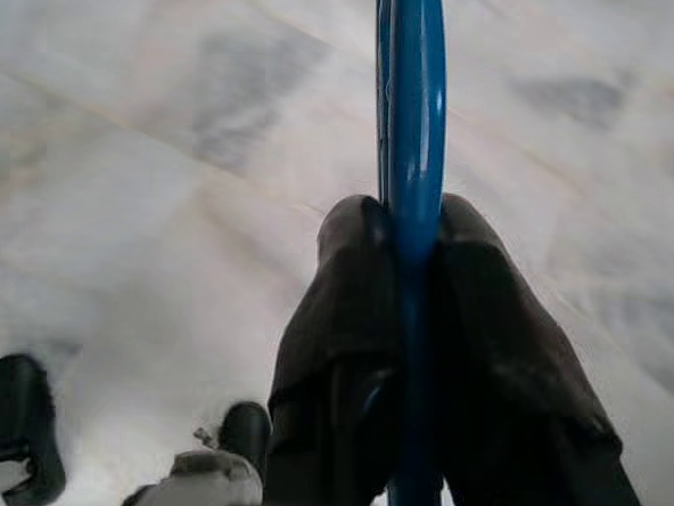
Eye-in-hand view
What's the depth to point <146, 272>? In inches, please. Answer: 25.1 inches.
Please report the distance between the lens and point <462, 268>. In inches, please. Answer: 2.6 inches.
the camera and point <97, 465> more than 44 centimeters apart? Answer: Yes.
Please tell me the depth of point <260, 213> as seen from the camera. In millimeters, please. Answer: 669 millimeters.
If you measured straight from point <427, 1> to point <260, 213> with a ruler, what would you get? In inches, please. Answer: 24.1 inches.
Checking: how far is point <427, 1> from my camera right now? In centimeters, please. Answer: 6.9 centimeters.
